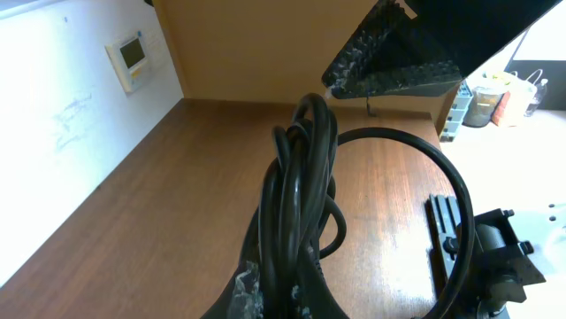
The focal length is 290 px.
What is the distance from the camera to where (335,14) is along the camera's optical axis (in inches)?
28.70

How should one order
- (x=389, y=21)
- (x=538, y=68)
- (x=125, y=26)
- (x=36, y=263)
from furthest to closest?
(x=538, y=68), (x=125, y=26), (x=36, y=263), (x=389, y=21)

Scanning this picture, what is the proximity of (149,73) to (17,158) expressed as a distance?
402mm

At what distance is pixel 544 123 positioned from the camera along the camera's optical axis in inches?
82.51

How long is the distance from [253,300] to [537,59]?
276.0 centimetres

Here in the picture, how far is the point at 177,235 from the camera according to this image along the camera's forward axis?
56.4 cm

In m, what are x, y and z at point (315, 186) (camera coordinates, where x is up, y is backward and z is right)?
(-0.009, -0.098, 0.011)

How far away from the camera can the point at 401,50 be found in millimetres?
159

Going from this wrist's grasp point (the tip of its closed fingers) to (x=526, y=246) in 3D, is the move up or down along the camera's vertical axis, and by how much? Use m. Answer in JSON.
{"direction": "down", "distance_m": 0.059}

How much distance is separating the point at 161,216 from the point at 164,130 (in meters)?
0.339

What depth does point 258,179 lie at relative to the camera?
26.39 inches

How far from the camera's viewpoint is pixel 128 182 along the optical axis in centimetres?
68.9

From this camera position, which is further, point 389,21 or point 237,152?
point 237,152

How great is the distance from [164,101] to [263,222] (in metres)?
0.918

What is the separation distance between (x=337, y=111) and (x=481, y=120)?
179.6cm

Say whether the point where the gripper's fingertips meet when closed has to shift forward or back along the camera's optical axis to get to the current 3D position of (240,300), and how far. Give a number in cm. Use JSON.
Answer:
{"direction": "back", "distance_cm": 3.4}

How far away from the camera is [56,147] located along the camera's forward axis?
0.577 m

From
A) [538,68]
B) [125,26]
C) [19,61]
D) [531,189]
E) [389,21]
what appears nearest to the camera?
[389,21]

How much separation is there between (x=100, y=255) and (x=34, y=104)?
1.012 feet

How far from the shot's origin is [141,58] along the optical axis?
77.5 centimetres

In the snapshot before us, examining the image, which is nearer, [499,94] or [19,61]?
[19,61]

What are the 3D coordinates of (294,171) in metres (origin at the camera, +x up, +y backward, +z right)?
(-0.004, -0.100, 0.004)

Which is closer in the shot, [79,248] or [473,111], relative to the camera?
[79,248]

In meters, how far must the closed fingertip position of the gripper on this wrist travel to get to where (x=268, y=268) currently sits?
0.011

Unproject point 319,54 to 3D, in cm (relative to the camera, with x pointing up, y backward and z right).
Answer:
(29.6, -80.5, 10.1)

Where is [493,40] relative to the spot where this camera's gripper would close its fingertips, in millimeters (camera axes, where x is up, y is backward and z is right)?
(92, -42, 102)

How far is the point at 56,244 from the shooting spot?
566 millimetres
